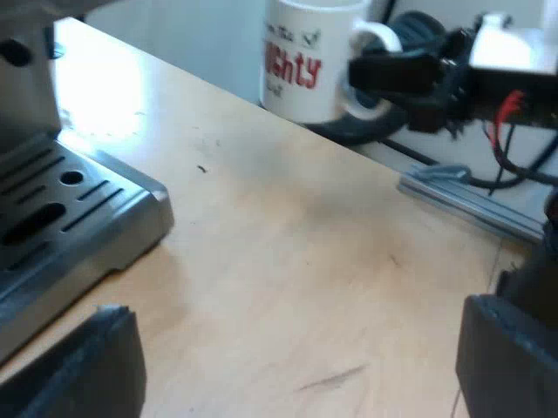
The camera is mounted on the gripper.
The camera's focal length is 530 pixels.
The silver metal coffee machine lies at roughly 41 cm from the camera.
